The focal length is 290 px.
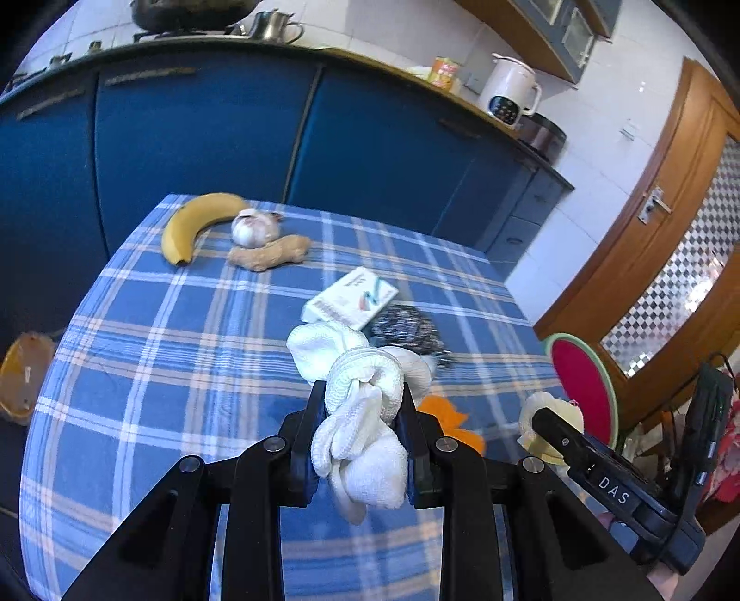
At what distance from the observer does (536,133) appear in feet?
2.91

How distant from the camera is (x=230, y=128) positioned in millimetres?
360

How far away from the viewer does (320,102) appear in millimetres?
397

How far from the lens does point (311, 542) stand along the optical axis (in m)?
0.13

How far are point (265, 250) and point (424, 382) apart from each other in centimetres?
21.6

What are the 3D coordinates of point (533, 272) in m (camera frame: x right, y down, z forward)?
(0.879, -0.226, 1.286)

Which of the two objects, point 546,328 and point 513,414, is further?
point 546,328

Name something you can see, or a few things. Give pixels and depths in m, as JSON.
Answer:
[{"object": "banana", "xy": [194, 227], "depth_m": 0.264}, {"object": "bunched white cloth", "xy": [366, 435], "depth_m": 0.083}, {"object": "garlic bulb", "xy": [255, 227], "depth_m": 0.278}, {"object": "ginger root", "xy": [268, 254], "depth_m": 0.272}]

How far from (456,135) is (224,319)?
66.4 cm

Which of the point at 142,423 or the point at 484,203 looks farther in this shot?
the point at 484,203

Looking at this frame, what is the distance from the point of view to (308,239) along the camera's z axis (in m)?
0.30

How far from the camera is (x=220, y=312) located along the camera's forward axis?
225mm

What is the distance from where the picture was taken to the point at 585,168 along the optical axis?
0.90 meters

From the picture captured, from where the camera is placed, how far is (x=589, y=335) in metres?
0.99

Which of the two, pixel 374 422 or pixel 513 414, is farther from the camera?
pixel 513 414

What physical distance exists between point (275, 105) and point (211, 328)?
0.40m

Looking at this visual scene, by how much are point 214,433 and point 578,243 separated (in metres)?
1.49

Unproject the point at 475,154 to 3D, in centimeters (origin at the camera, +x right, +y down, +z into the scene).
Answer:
(30.6, -44.1, 64.7)
